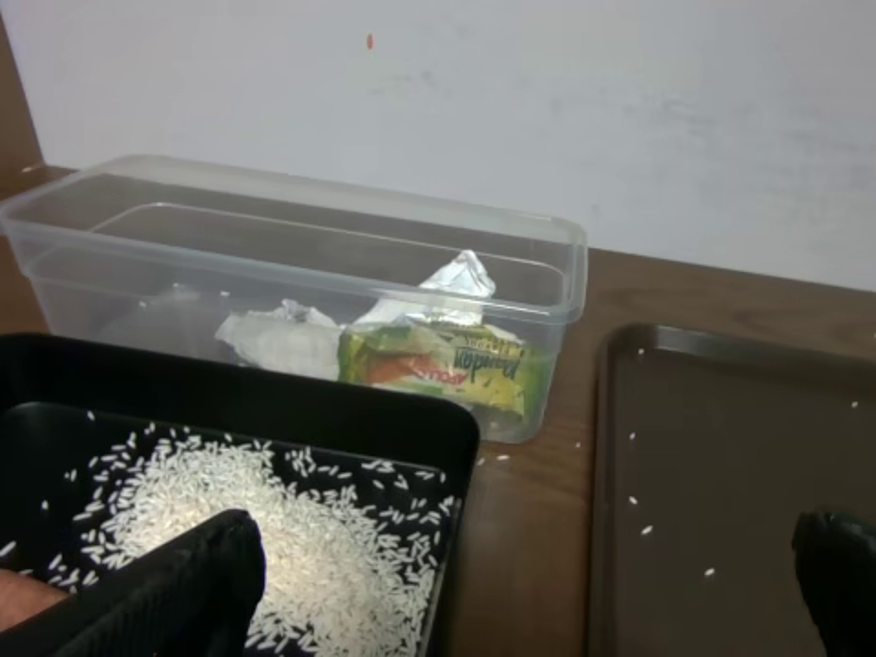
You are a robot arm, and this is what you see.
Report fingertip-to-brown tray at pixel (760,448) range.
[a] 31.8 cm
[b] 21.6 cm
[a] 31.8 cm
